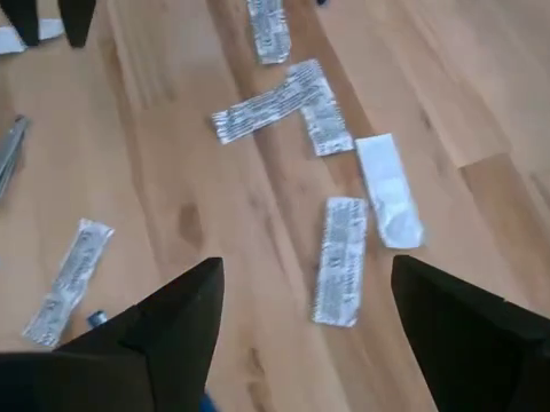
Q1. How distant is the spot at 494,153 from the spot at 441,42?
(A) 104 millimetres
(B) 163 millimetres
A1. A

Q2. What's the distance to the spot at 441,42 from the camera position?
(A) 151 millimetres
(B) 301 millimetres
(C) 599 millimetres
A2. B

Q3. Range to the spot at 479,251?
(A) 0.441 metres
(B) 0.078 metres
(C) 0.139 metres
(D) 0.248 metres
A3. D

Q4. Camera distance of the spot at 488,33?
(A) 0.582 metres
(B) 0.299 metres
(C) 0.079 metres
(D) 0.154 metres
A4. B

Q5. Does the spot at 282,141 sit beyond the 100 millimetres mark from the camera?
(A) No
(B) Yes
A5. B

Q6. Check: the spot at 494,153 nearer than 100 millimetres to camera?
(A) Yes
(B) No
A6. B

